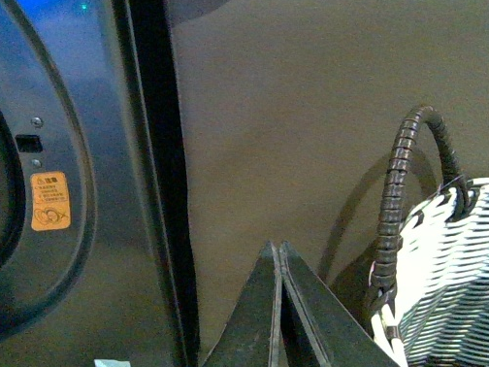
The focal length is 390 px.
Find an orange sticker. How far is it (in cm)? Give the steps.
Position in the image: (48, 200)
Endpoints: (32, 201), (69, 200)
Span in pixels = sqrt((69 - 32)^2 + (201 - 200)^2) = 37 px
Actual span ≈ 3.5 cm
Depth = focal length * actual span / span in pixels = 390 * 3.5 / 37 = 36.9 cm
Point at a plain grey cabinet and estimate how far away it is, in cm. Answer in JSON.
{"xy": [313, 100], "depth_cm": 29.8}
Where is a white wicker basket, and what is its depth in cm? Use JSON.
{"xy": [477, 265], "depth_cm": 37.1}
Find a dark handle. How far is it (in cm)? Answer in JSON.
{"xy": [402, 186], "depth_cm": 20.6}
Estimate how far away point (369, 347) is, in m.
0.064
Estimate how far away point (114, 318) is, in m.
0.413
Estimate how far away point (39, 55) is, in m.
0.274
